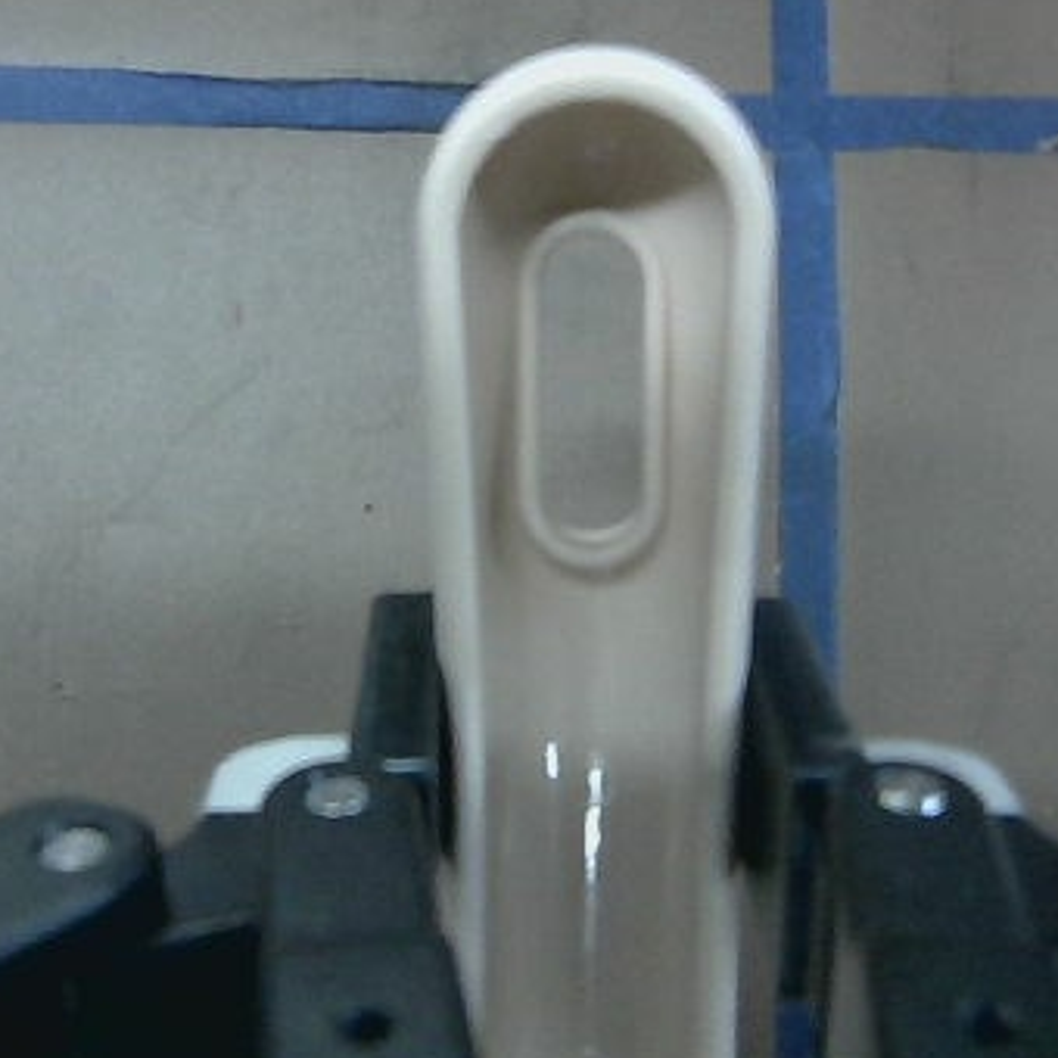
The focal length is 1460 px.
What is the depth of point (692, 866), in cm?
15.3
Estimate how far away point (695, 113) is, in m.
0.14
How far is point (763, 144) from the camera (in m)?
0.25
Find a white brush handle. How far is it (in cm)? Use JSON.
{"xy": [595, 191], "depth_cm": 15.7}
